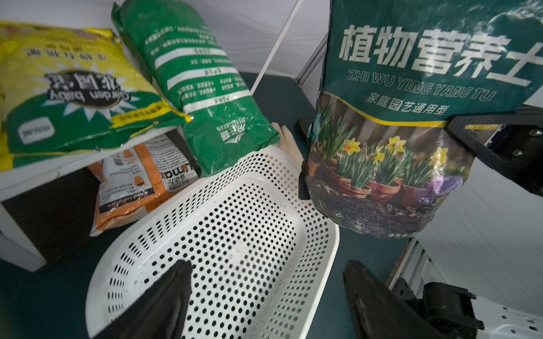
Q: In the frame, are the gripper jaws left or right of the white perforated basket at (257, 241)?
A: Right.
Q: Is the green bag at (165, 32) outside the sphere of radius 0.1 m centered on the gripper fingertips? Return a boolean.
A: True
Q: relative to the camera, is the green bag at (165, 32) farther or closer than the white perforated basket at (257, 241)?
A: Closer.
